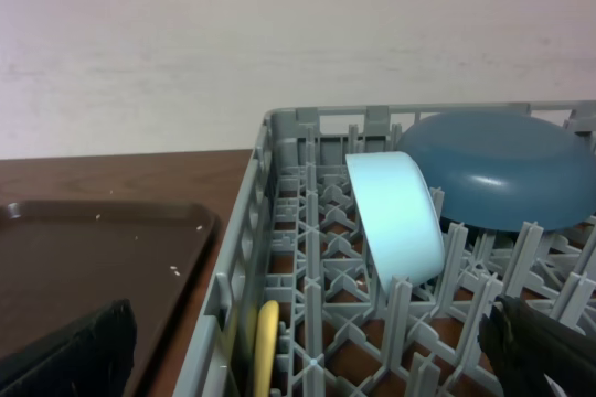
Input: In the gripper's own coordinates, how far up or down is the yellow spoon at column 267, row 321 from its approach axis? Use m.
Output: It's 0.123 metres down.
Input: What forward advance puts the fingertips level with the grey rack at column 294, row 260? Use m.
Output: 0.229 metres from the fingertips.
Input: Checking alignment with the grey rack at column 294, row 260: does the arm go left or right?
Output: Left, that's it.
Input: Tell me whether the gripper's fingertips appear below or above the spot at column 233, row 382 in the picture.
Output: The gripper's fingertips appear above the spot at column 233, row 382 in the picture.
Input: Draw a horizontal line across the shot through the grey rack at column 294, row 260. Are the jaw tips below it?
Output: Yes.
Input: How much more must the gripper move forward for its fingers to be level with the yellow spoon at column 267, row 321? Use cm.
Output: Estimated 13.1 centimetres.
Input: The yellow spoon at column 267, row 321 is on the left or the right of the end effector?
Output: For the yellow spoon at column 267, row 321, it's left.
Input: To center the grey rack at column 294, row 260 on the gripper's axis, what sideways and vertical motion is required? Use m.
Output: Move 0.012 metres left and 0.137 metres down.
